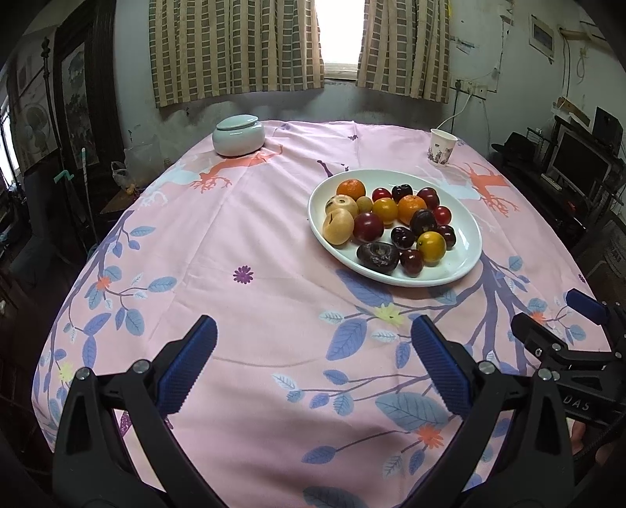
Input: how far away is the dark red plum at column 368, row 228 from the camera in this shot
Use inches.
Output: Looks like 11.2 inches.
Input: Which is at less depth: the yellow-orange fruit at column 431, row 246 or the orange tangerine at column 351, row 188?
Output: It looks like the yellow-orange fruit is nearer.
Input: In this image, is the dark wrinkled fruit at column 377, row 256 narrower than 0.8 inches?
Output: no
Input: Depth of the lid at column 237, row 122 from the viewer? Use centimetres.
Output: Somewhere near 51.0 centimetres.
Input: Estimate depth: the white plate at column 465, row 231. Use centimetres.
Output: The depth is 31.4 centimetres.
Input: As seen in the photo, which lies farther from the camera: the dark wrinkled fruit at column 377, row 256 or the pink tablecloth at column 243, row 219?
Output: I think the pink tablecloth.
